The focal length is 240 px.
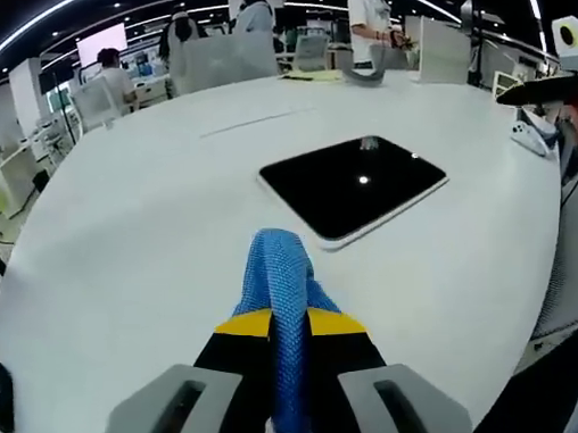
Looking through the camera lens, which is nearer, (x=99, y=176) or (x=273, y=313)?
(x=273, y=313)

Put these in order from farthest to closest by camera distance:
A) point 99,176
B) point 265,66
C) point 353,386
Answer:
point 265,66 > point 99,176 > point 353,386

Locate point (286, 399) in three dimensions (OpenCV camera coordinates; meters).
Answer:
(0.000, 0.070, 0.072)

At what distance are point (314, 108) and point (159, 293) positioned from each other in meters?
0.52

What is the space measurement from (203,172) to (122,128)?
0.56 metres

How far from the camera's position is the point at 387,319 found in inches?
6.24

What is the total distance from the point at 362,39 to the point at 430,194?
162.5 centimetres

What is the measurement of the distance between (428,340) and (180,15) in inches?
103.54

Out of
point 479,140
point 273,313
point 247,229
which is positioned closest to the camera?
point 273,313

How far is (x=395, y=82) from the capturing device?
871mm

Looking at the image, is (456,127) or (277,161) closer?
(277,161)

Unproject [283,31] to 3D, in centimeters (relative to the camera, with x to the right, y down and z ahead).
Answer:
(-6.4, -317.8, 323.2)

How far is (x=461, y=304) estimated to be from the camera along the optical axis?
15.5 centimetres

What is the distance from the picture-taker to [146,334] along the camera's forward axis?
0.15 metres

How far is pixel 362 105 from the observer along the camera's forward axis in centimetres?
56.1

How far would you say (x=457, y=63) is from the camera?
3.290 ft

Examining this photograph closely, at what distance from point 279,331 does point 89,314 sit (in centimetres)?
20.5

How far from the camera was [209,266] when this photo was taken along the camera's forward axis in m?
0.21

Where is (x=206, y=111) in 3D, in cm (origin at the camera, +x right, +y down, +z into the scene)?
(-22.9, -29.0, 59.6)

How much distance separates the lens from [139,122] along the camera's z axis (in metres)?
0.64

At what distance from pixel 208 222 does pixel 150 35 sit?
724.6cm

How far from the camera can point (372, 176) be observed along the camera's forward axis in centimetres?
29.3

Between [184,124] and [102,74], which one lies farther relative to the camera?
[102,74]
